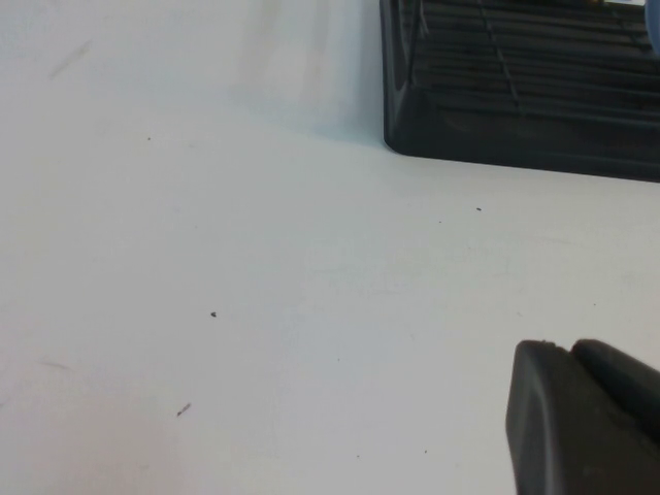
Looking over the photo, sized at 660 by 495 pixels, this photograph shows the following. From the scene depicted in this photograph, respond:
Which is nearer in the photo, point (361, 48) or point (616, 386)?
point (616, 386)

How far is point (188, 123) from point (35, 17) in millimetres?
232

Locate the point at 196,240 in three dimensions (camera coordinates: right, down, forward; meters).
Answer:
(-0.073, -0.007, 0.355)

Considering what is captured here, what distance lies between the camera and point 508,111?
0.42 m

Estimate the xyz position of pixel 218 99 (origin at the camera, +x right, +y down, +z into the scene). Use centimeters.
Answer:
(-8.1, -11.6, 47.3)

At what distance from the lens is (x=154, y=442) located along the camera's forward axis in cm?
25.8

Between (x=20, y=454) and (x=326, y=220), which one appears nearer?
(x=20, y=454)

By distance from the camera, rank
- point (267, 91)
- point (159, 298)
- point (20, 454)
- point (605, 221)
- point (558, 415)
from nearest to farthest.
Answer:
point (558, 415) → point (20, 454) → point (159, 298) → point (605, 221) → point (267, 91)

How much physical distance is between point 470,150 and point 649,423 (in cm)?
34.9

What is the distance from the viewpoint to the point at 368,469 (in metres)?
0.25

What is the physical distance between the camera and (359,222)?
0.37 metres

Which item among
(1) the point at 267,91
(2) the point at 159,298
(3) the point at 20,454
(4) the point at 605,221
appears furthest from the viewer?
(1) the point at 267,91

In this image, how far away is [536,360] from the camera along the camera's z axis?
9.6 centimetres

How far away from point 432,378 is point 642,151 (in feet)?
0.75

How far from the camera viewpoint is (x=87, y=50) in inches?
20.60

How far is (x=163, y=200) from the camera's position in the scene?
15.03 inches

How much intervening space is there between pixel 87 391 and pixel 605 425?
0.25 m

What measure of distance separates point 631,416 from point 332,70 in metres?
0.46

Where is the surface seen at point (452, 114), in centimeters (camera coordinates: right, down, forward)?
(8.3, -9.1, 41.1)

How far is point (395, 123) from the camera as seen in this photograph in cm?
41.8

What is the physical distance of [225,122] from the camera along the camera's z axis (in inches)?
17.71

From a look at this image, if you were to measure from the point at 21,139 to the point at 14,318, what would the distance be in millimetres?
171

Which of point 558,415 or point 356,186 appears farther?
point 356,186
